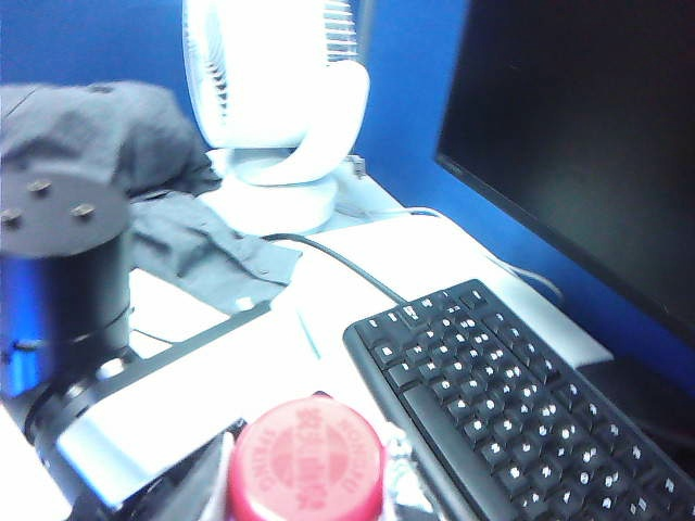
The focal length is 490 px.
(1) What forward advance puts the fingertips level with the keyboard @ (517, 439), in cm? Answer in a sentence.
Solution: The fingertips would draw even with the keyboard @ (517, 439) after a forward move of 15.8 cm.
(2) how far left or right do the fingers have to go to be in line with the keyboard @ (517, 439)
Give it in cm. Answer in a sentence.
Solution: The lateral move that lines the hand up with the keyboard @ (517, 439) is 11.4 cm to the right.
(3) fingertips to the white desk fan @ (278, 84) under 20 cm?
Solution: No.
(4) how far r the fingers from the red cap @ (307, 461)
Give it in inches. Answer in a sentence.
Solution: The gap between the jaw tips and the red cap @ (307, 461) is about 0.2 in.
